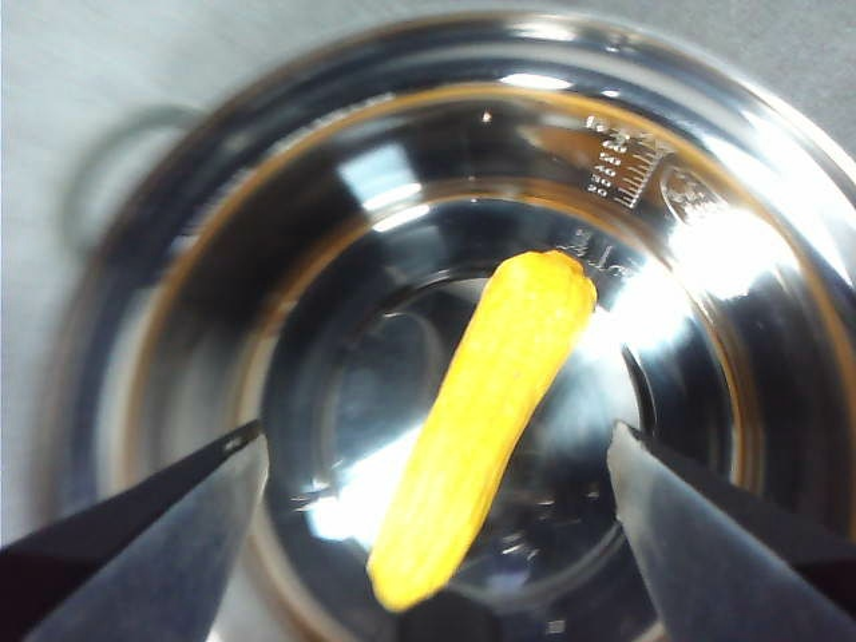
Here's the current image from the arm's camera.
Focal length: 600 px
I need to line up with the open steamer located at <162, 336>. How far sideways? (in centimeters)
8.6 centimeters left
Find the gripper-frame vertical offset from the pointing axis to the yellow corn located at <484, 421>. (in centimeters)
3.2 centimeters down
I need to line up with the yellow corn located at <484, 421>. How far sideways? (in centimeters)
1.6 centimeters right
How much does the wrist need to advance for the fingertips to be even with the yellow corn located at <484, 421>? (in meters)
0.059 meters
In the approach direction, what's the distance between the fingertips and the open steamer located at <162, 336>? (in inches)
2.3 inches
